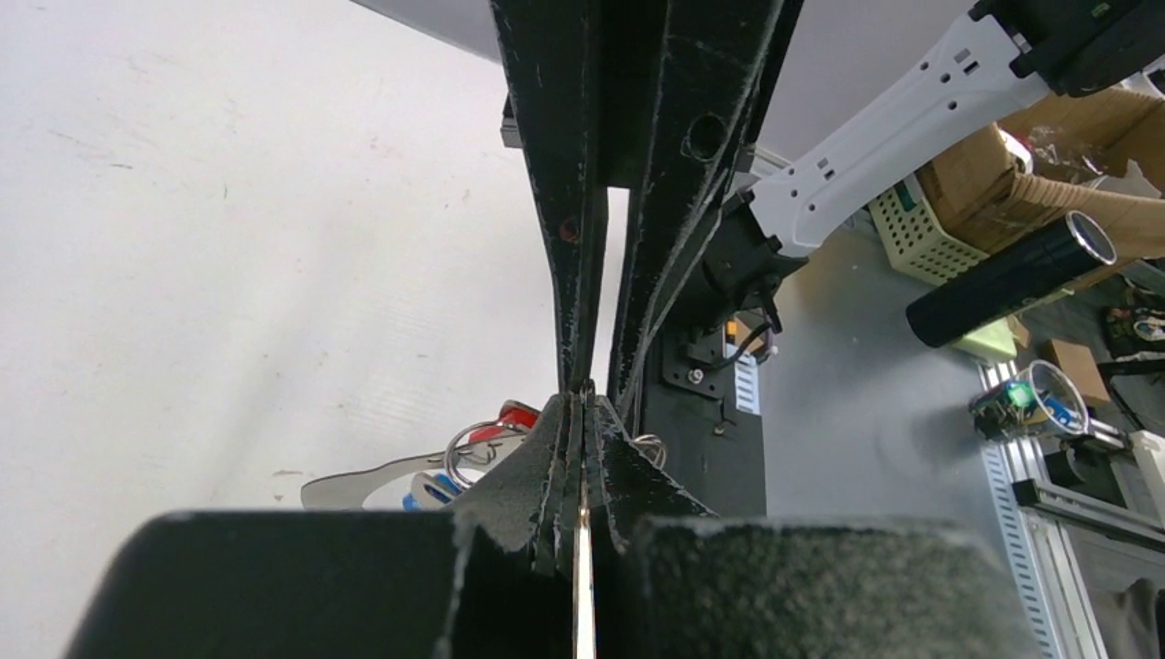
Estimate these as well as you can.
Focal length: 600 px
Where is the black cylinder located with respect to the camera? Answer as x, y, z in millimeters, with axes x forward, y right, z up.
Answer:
(677, 483, 58)
